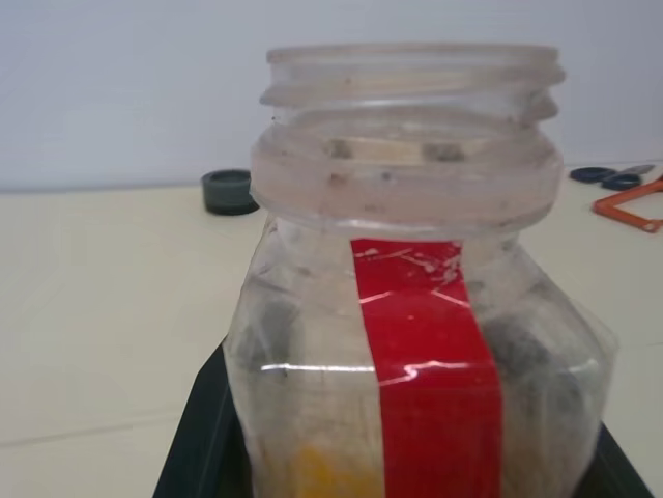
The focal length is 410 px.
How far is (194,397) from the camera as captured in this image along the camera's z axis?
71 mm

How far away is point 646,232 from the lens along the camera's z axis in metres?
0.418

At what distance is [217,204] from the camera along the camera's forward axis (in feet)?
1.416

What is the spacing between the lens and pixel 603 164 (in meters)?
0.656

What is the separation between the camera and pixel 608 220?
0.438m
